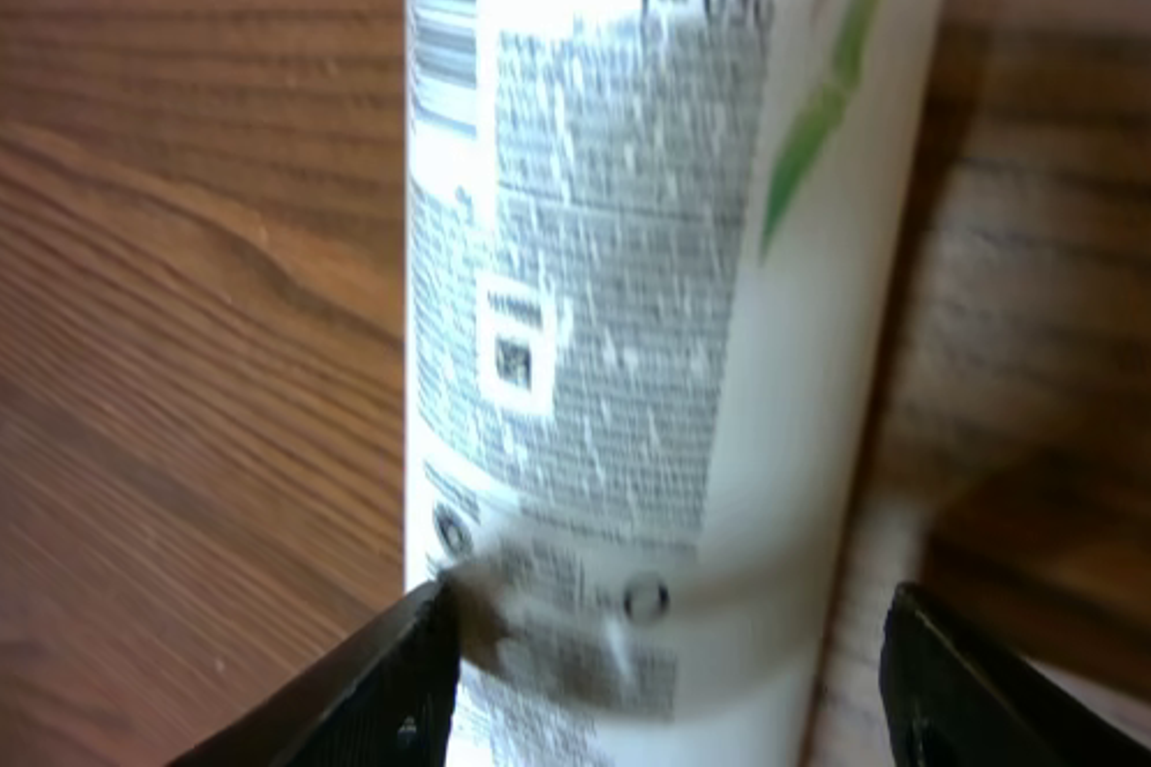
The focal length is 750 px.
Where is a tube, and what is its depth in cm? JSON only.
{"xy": [666, 82], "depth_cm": 5.9}
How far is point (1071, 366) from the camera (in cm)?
8.7
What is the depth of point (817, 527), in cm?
8.6
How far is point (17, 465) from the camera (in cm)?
21.8
